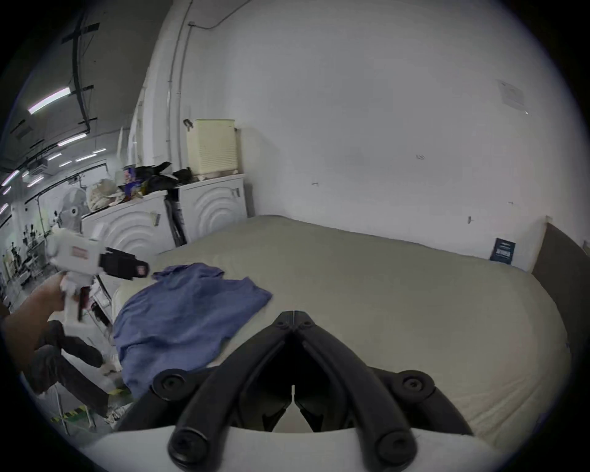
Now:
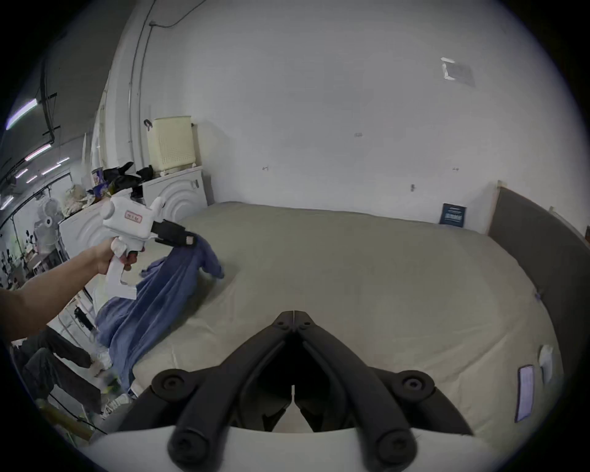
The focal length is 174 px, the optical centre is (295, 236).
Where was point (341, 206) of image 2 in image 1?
[395, 234]
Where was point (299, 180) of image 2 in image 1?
[352, 200]
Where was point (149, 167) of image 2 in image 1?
[187, 169]
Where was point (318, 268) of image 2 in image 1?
[385, 314]
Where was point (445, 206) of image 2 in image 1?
[498, 240]
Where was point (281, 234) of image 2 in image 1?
[336, 265]
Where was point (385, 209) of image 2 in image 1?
[440, 241]
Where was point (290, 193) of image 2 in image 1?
[340, 214]
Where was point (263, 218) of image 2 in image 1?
[312, 240]
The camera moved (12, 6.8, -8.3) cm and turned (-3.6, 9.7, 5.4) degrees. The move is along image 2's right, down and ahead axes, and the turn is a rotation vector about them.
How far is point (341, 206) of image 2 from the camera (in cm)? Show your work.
Match in image 1: (395, 234)
Lens distortion: too large to triangulate
Depth by eye: about 107.6 cm
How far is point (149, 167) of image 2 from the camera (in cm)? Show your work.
Match in image 1: (187, 169)
Lens distortion: too large to triangulate
Depth by eye: about 108.0 cm
